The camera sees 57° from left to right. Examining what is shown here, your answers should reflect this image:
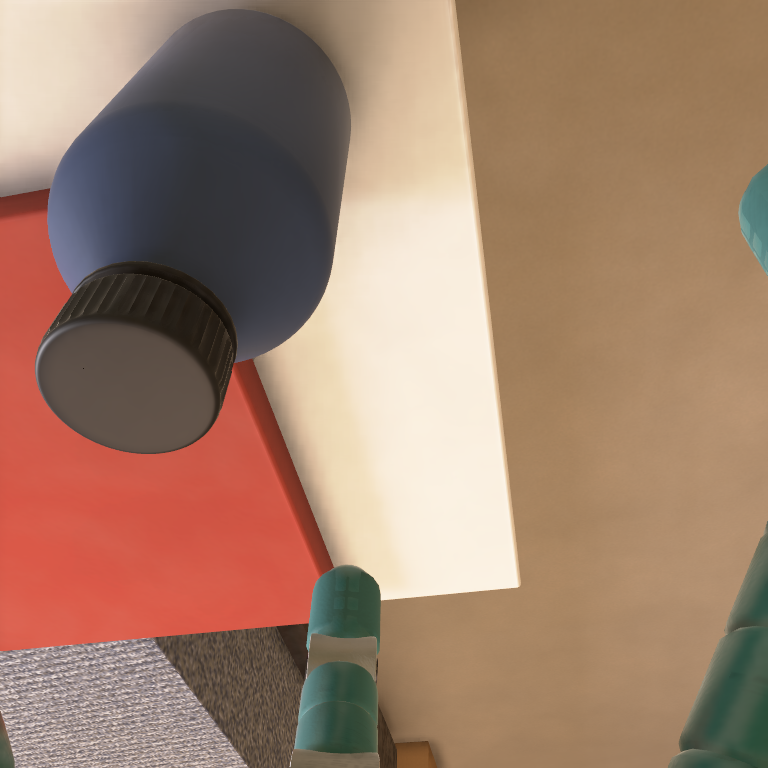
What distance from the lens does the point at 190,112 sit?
0.403 ft

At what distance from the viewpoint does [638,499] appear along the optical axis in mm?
1382

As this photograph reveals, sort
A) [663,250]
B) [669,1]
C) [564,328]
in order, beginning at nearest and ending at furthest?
[669,1] < [663,250] < [564,328]

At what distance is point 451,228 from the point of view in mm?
221

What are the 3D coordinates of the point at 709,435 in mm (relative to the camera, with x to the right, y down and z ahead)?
(584, 92, 1268)

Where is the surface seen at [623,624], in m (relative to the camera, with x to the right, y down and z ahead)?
(0.566, 0.568, 1.668)

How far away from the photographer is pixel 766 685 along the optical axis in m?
0.051

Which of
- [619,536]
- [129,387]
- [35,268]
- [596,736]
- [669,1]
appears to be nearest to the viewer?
[129,387]

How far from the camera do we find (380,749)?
178.3cm

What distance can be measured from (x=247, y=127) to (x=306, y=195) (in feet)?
0.051

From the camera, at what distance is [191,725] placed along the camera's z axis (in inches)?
38.51

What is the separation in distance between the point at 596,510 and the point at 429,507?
1.187 m

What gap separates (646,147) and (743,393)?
1.646 feet

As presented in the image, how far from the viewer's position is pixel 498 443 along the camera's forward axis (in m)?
0.281

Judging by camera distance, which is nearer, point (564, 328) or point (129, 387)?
point (129, 387)

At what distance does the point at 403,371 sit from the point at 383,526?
8.9cm

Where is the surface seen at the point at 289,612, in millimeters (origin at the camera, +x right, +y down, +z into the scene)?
(-44, 106, 329)

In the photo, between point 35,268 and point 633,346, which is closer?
point 35,268

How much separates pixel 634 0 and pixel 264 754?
1189 millimetres

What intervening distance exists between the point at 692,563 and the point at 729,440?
1.213 feet

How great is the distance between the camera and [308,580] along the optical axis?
1.023 ft

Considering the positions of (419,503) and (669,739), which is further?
(669,739)

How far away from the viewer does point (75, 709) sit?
95.3cm
